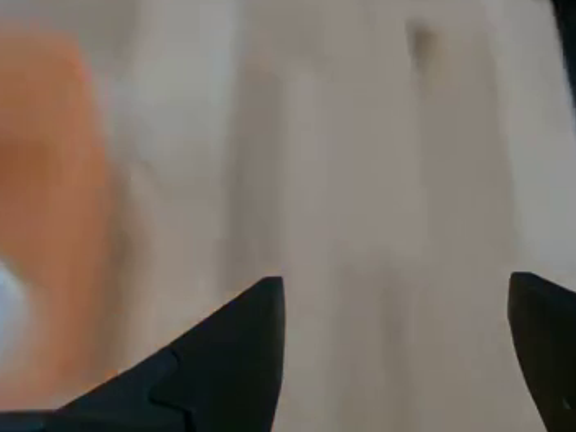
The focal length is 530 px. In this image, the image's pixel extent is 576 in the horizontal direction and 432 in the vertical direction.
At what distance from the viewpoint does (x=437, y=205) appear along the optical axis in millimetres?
238

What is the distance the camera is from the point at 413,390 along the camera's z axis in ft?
0.696

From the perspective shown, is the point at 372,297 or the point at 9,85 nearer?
the point at 9,85

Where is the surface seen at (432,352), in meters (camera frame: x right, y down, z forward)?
(0.061, 0.057, 0.217)

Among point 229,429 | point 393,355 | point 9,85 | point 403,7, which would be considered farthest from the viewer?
point 403,7

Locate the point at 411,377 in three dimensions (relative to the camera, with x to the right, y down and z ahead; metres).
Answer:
(0.051, 0.066, 0.214)

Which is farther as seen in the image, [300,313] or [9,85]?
[300,313]

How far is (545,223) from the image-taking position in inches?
9.42

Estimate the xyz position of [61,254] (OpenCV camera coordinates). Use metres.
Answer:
(-0.088, 0.015, 0.218)

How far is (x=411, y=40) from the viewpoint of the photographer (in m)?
0.266

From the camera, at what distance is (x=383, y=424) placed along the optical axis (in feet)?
0.681

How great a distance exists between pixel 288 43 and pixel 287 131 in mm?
49

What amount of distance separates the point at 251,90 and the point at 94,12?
83 millimetres

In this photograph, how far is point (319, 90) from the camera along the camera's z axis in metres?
0.252

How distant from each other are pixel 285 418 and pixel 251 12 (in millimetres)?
188

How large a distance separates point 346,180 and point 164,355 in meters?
0.173

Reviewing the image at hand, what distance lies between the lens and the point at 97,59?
0.812 feet

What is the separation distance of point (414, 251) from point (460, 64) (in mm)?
105

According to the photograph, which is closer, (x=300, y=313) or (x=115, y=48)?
(x=300, y=313)

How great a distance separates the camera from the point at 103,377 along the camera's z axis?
20.7 cm

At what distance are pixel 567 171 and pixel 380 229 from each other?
4.04 inches

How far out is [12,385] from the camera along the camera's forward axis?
15.5cm

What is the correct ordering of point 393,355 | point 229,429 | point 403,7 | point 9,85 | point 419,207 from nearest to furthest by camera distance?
point 229,429 < point 9,85 < point 393,355 < point 419,207 < point 403,7
